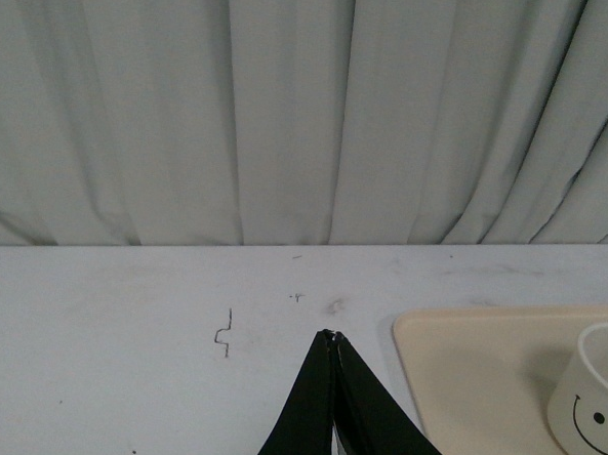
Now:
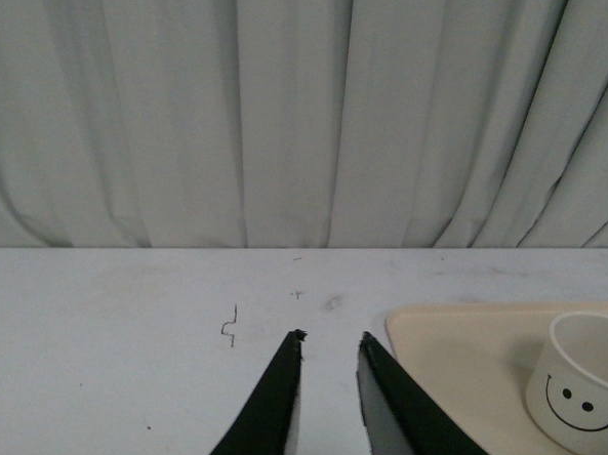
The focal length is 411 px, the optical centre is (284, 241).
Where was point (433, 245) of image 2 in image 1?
[441, 241]
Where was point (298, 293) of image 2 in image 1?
[298, 295]
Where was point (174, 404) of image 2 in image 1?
[162, 423]
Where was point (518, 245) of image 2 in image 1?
[531, 241]
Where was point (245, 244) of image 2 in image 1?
[241, 241]
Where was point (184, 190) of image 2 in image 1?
[173, 184]
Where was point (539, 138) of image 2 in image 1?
[561, 128]
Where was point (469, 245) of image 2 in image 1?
[479, 241]
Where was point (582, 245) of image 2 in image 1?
[599, 241]
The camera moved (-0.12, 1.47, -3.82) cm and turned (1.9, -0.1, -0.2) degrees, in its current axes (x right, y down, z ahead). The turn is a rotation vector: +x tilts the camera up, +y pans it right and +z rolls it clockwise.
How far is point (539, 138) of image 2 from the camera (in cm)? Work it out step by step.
Match in image 1: (561, 128)
Lens distortion: small
Without the rotation = (561, 128) rotated by (-1.9, 0.1, 0.2) degrees = (560, 143)
Disparity in x = 560 - 539 = 21 px
Pixels from centre = 560 - 284 = 276 px
Depth = (focal length * move right - pixels from centre * move ahead) / disparity = (411 * (-0.12) - 276 * (-3.82)) / 21 = (-49.32 - (-1054.32)) / 21 = 1005 / 21 = 47.9 cm
